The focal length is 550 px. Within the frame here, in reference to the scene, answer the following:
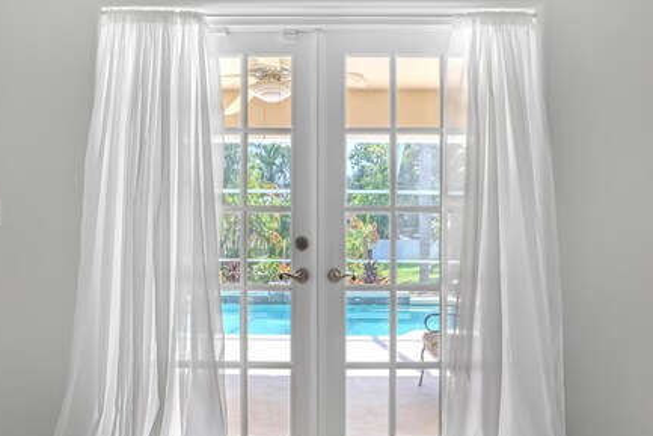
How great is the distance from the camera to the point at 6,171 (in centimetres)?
242

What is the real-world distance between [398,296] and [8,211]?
5.84ft

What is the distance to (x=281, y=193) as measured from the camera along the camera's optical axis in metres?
2.51

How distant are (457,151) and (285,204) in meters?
0.79

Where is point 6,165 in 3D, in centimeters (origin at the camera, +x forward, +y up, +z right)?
(242, 23, -141)

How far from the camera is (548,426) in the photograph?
7.32ft

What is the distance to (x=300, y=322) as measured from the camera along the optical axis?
2.49 metres

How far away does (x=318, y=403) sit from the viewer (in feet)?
8.10

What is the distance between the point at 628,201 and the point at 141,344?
2181 millimetres

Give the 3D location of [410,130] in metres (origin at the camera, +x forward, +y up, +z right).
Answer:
(2.51, 0.39, 0.38)

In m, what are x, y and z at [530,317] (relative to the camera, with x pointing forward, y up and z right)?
(2.28, -0.41, 0.84)

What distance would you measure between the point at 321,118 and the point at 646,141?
4.68 ft

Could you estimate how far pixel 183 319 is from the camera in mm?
2285

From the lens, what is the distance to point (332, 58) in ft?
8.28

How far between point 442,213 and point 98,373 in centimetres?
161

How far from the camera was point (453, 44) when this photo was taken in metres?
2.41

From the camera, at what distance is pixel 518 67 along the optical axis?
236 cm

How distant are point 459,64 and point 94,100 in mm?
1578
